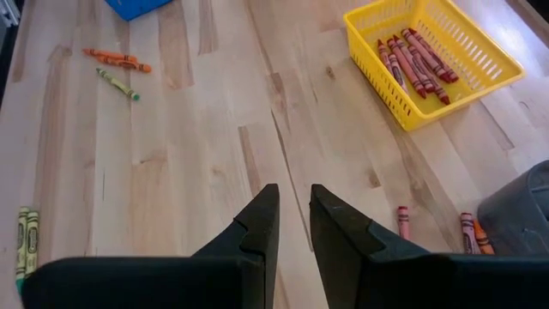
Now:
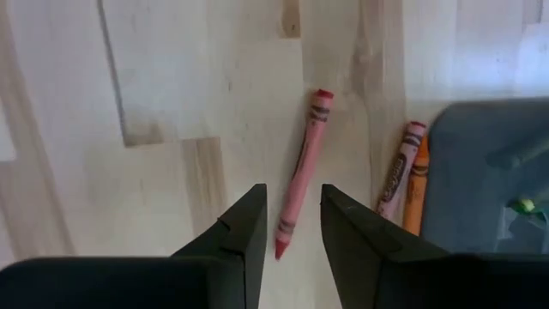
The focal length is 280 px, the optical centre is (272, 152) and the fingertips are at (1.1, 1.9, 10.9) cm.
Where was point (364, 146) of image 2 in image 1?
[437, 232]
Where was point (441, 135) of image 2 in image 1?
[485, 216]
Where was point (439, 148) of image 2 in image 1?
[488, 225]
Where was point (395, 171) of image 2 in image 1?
[465, 244]
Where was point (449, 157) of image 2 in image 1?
[500, 228]
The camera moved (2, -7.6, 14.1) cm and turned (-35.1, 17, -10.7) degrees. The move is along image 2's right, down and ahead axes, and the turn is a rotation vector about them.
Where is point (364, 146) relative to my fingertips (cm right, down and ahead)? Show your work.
Match in image 1: (437, 232)
Lens distortion: small
Corrected for the turn = (437, 232) rotated by (35.1, -17, 10.7) degrees = (337, 75)
Shift in y = 75 - 146 = -71 px
Pixels from centre = 75 - 152 = -77 px
Depth = (focal length × move down - pixels from centre × move ahead) / shift = (280 × (-7.6) - (-77) × 14.1) / (-71) = (-2128 - (-1085.7)) / (-71) = -1042.3 / (-71) = 14.7 cm
Right of the camera = (x - centre x) × depth / focal length = (364 - 272) × 14.7 / 280 = 4.8 cm
Down from the camera = (y - centre y) × depth / focal length = (146 - 152) × 14.7 / 280 = -0.3 cm
From the fingertips = (right, down, depth) - fingertips = (4.8, -0.3, 14.7) - (1.1, 1.9, 10.9) = (3.7, -2.2, 3.8) cm
Between the fingers? no
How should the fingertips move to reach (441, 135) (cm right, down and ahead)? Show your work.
Match in image 1: (485, 216)
Lens distortion: small
Corrected for the turn = (485, 216) rotated by (35.1, -17, 10.7) degrees = (379, 69)
Shift in y = 69 - 135 = -66 px
Pixels from centre = 69 - 152 = -83 px
Depth = (focal length × move down - pixels from centre × move ahead) / shift = (280 × (-7.6) - (-83) × 14.1) / (-66) = (-2128 - (-1170.3)) / (-66) = -957.7 / (-66) = 14.5 cm
Right of the camera = (x - centre x) × depth / focal length = (441 - 272) × 14.5 / 280 = 8.8 cm
Down from the camera = (y - centre y) × depth / focal length = (135 - 152) × 14.5 / 280 = -0.9 cm
From the fingertips = (right, down, depth) - fingertips = (8.8, -0.9, 14.5) - (1.1, 1.9, 10.9) = (7.7, -2.8, 3.6) cm
Between the fingers? no
